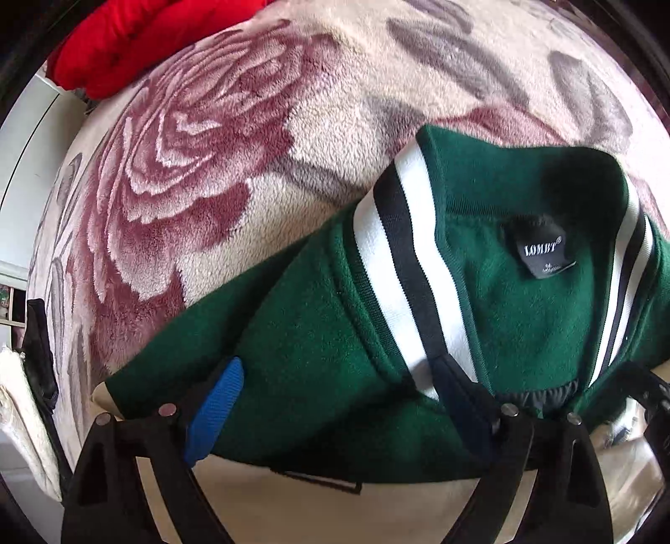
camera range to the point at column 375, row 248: 3.4 inches
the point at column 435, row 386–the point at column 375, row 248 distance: 2.4 inches
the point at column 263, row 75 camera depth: 6.9 inches
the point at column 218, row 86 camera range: 7.5 inches
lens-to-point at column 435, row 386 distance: 3.7 inches
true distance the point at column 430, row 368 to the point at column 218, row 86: 12.1 inches
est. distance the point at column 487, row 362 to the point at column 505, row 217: 2.7 inches
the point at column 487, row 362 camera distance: 3.7 inches
